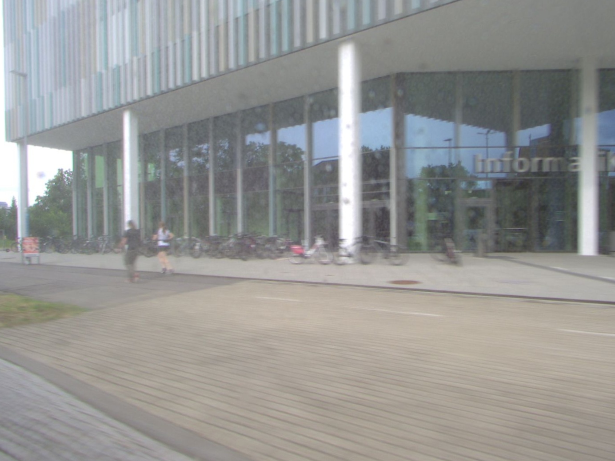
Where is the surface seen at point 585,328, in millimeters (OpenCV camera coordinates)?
(3800, 1286, 5907)

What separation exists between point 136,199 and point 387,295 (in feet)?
65.0

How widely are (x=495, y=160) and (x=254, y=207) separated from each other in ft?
165

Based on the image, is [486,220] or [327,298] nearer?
[327,298]

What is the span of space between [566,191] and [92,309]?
2047 cm

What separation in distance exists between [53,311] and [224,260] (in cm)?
1059

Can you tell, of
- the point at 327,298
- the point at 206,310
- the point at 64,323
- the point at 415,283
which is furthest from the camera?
the point at 415,283

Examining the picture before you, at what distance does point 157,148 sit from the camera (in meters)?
36.3

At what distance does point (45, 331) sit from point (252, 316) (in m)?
3.14

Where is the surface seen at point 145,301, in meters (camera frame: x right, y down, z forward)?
(-3.39, 1.43, 9.08)

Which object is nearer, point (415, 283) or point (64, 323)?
point (64, 323)

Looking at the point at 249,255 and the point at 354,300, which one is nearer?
the point at 354,300

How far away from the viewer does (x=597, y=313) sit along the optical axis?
6.80 m

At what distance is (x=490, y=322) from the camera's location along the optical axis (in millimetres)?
6337

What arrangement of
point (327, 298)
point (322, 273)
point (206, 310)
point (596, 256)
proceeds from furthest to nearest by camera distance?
1. point (596, 256)
2. point (322, 273)
3. point (327, 298)
4. point (206, 310)

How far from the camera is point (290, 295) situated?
29.9ft

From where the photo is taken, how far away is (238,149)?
3149 cm

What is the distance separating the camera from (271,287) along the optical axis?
1048 centimetres

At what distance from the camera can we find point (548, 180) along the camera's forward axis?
2064 centimetres

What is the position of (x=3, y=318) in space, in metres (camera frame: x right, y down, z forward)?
(-5.65, 1.57, 8.13)

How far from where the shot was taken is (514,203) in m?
39.3

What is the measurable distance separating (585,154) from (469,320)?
1521 cm

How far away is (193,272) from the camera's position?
1454 centimetres
